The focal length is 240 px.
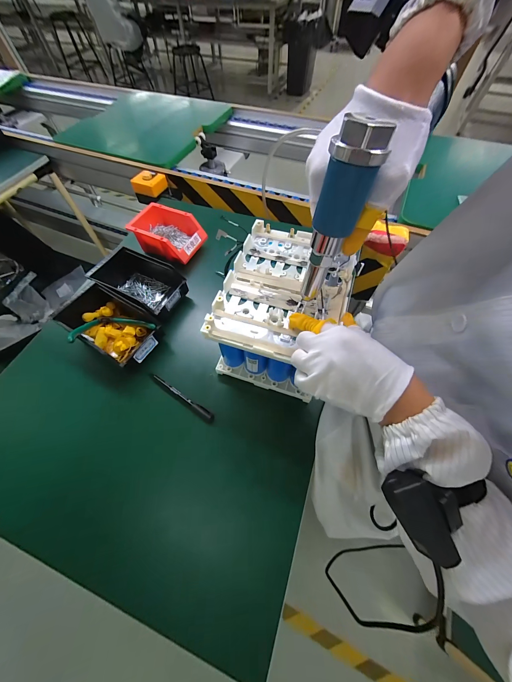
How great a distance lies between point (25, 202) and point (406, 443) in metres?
2.261

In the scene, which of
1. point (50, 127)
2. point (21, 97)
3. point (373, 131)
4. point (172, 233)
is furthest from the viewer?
point (50, 127)

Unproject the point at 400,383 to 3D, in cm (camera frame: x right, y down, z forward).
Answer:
(13.8, 4.1, 23.4)

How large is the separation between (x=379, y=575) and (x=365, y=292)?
1.170 meters

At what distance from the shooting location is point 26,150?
984 millimetres

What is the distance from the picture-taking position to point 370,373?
23.4 centimetres

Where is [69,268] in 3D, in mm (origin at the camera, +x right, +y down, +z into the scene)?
(-1307, -505, 1635)

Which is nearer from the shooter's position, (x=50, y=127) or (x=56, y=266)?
(x=56, y=266)

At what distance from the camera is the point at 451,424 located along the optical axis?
0.212m

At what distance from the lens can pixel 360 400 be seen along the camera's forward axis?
243 mm

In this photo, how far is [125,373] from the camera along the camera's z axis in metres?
0.468

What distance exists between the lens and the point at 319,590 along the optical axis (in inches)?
37.40

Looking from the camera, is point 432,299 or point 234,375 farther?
point 234,375

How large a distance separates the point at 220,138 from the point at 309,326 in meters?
1.244

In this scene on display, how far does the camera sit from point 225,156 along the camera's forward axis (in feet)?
3.680

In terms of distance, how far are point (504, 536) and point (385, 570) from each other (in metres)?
1.198

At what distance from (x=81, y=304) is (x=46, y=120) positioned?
2.228 m

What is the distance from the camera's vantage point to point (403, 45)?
0.612ft

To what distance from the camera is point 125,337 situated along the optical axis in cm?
46.0

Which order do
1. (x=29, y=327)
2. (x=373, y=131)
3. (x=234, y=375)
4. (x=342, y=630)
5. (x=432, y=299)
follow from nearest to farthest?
1. (x=373, y=131)
2. (x=432, y=299)
3. (x=234, y=375)
4. (x=342, y=630)
5. (x=29, y=327)

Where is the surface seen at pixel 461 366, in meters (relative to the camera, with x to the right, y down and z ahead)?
(0.225, 0.027, 0.271)

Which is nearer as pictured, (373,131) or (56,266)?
(373,131)

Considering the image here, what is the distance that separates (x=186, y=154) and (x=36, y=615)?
195.0 cm
